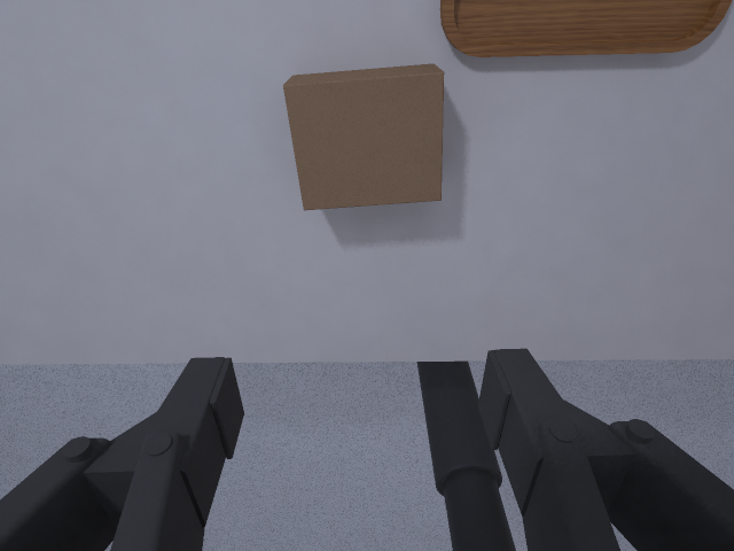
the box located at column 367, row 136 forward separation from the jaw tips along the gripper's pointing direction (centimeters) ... 22.4
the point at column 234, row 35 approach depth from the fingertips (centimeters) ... 27.4
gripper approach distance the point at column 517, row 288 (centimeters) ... 27.1
